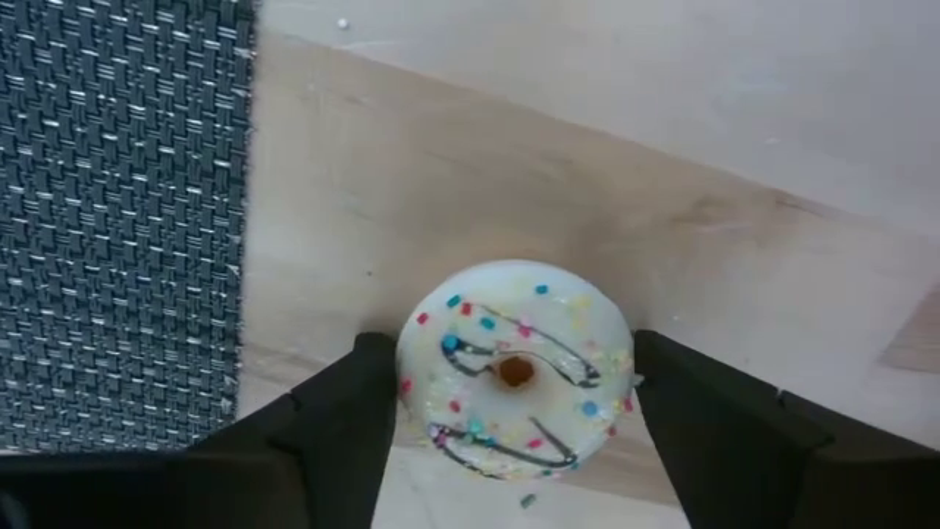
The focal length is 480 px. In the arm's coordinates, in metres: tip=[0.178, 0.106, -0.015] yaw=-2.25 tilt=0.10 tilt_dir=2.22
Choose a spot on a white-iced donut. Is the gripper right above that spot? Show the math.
White-iced donut: at (513, 369)
Going straight down, the gripper lands at: (518, 353)
Offset right in the picture ≈ -0.003 m
Offset up in the picture ≈ 0.008 m (as if seen from straight overhead; perspective puts the point's pixel below the landing spot)
Picture right, in the arm's axes = (cos(yaw), sin(yaw)) = (cos(-2.25), sin(-2.25)) = (-0.628, -0.778)
Picture up, in the arm's axes = (-sin(yaw), cos(yaw)) = (0.778, -0.628)
Move = offset right × picture right + offset up × picture up = -0.003 × (-0.628, -0.778) + 0.008 × (0.778, -0.628) = (0.008, -0.003) m
Goal = tip + move = (0.178, 0.106) + (0.008, -0.003) = (0.186, 0.103) m
Length of the move = √(0.008² + (-0.003)²) = 0.009 m
Lined up (within 0.02 m)? 0.009 < 0.02, so yes
